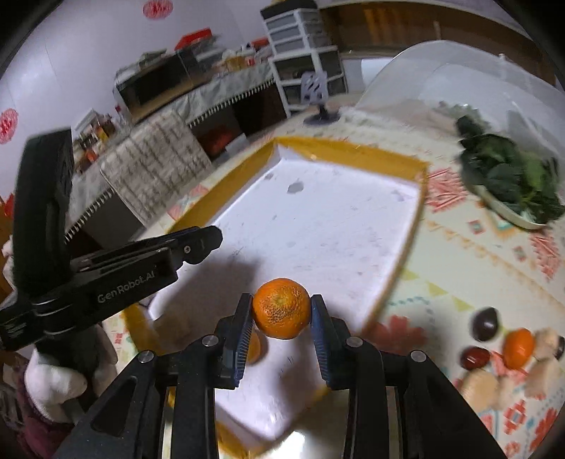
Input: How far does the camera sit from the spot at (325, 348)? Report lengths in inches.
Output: ~3.0 in
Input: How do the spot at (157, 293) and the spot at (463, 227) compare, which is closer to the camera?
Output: the spot at (463, 227)
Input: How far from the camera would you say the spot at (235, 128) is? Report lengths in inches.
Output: ~60.6 in
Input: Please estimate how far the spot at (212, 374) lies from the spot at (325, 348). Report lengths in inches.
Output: ~1.7 in
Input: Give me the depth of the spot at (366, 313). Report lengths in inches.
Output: ~6.3 in
